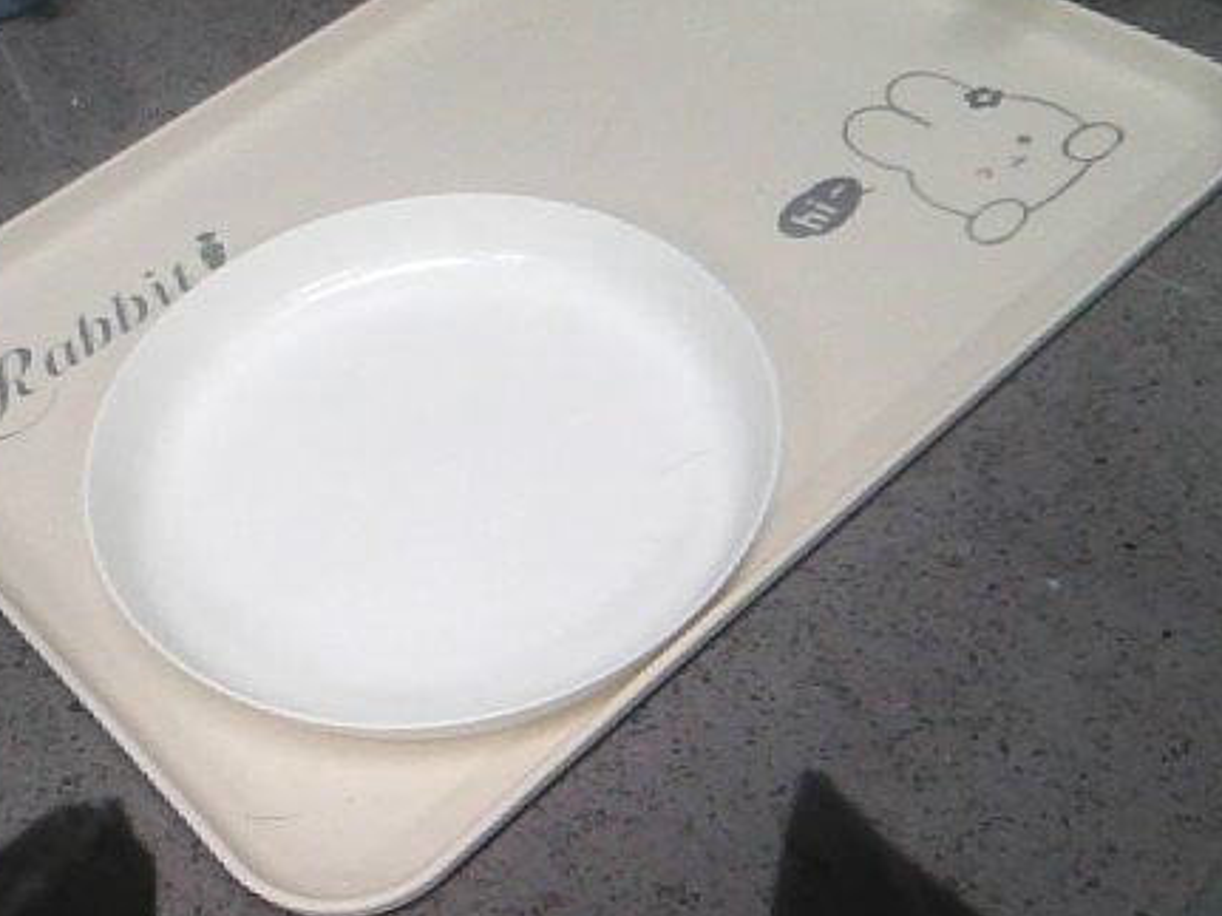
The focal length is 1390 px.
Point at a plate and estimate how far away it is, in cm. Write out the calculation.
Position in the image: (435, 455)
Endpoints: (89, 465), (778, 465)
Size in pixels = 778 - 89 = 689 px
True size ≈ 18.1 cm
Depth = focal length * true size / size in pixels = 1390 * 18.1 / 689 = 36.5 cm
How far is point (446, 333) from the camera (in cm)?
40.7
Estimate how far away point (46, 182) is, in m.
0.482
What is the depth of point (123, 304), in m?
0.437
